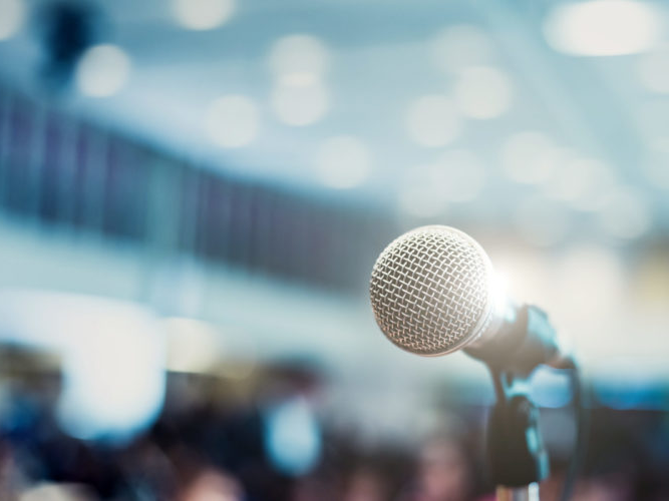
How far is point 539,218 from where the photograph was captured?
13190 millimetres

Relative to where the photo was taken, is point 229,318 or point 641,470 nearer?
point 641,470

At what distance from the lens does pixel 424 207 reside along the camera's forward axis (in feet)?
42.5

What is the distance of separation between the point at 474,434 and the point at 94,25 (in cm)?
499

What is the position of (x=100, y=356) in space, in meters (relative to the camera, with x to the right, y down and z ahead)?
(-2.97, 1.35, 10.45)

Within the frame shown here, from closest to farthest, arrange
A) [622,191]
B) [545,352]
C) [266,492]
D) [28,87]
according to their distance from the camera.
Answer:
[545,352]
[266,492]
[28,87]
[622,191]

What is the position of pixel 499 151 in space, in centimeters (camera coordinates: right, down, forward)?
(202, -120, 988)

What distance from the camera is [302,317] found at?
13.9 metres

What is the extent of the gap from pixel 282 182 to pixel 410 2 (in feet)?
21.1

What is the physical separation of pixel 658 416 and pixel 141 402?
307 inches

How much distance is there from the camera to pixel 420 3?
607 cm

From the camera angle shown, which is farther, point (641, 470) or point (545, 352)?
point (641, 470)

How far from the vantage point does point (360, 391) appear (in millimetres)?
16054

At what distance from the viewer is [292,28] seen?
261 inches

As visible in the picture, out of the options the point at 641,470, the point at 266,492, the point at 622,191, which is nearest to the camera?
the point at 266,492

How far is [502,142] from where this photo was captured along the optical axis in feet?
31.3

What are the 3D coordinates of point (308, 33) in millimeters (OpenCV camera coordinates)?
(-215, -1792, 6735)

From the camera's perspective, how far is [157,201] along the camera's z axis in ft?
35.1

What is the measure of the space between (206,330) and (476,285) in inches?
442

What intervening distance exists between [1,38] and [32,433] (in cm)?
353

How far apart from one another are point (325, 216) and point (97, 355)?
5026 mm

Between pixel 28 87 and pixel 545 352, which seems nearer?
pixel 545 352

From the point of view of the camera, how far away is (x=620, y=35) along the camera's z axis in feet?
20.9
